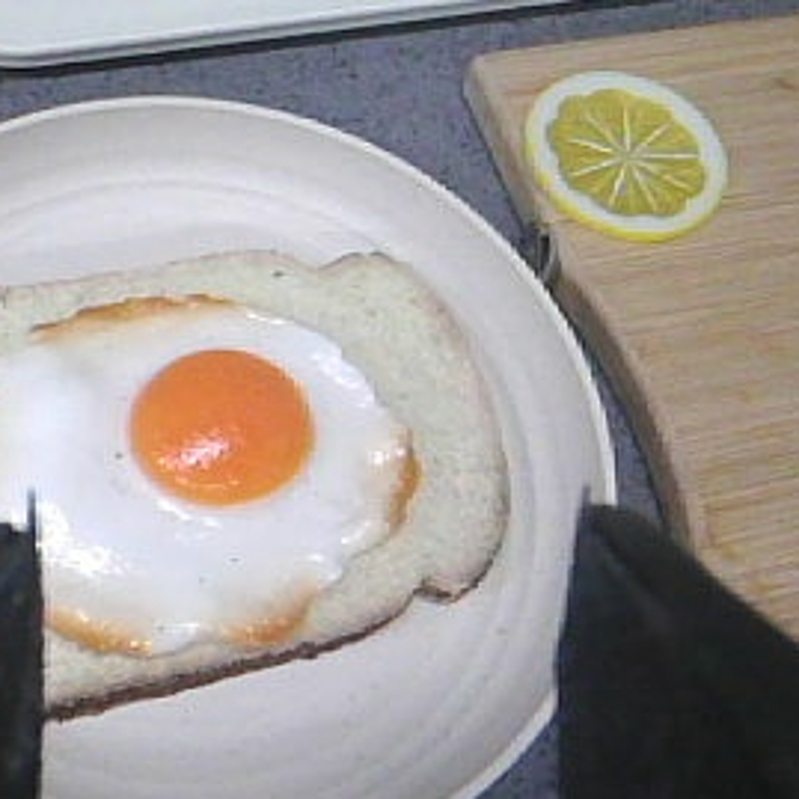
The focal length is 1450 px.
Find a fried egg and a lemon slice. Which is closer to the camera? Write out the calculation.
Fried egg: pixel (206, 452), depth ≈ 32.8 cm
Lemon slice: pixel (628, 155), depth ≈ 41.0 cm
Depths: 32.8 < 41.0
Closer: fried egg
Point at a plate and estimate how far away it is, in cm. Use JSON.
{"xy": [277, 776], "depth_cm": 31.2}
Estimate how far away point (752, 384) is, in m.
0.376
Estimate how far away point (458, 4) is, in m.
0.448
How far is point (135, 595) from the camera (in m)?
0.310
